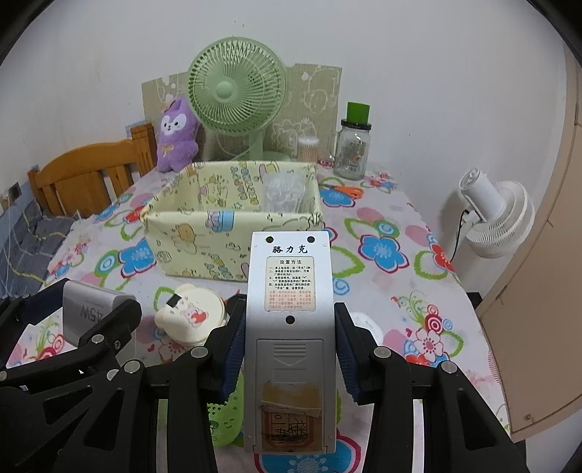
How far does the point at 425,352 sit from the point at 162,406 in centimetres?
27.1

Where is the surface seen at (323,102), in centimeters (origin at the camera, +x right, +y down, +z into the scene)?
(8.9, -36.8, 55.0)

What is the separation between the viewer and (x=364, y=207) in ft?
1.404

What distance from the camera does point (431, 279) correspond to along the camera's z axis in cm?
28.2

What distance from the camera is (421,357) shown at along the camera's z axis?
0.621 feet

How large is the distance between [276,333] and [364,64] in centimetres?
66.5

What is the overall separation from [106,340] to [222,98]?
0.427 m

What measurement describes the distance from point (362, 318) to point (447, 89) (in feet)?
2.342

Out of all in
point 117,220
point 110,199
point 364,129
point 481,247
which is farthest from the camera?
point 110,199

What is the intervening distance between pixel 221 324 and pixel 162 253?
0.110 metres

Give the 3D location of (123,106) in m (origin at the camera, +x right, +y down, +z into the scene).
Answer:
(-0.551, -0.446, 0.521)

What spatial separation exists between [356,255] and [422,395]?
0.262 metres

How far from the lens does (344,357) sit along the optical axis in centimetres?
8.4

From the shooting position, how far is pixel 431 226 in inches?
30.16

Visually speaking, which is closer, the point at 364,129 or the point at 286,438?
the point at 286,438

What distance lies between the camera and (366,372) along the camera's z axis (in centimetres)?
6.7

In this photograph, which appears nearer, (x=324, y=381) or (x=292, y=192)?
(x=324, y=381)

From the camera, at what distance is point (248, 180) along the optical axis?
34.1 cm

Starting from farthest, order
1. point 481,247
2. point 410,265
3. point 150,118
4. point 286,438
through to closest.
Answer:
point 150,118 > point 481,247 > point 410,265 > point 286,438

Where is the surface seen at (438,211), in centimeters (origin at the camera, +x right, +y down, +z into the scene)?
(54.4, -9.9, 72.6)

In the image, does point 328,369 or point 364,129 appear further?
point 364,129

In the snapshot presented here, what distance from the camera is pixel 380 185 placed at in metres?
0.522

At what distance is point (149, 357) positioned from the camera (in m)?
0.180
